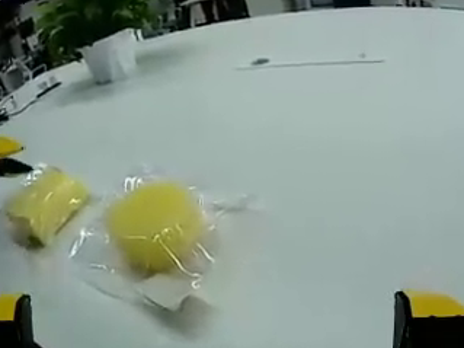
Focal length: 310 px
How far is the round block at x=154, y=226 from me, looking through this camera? 23.4 cm.
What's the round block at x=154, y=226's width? 8.0 cm.
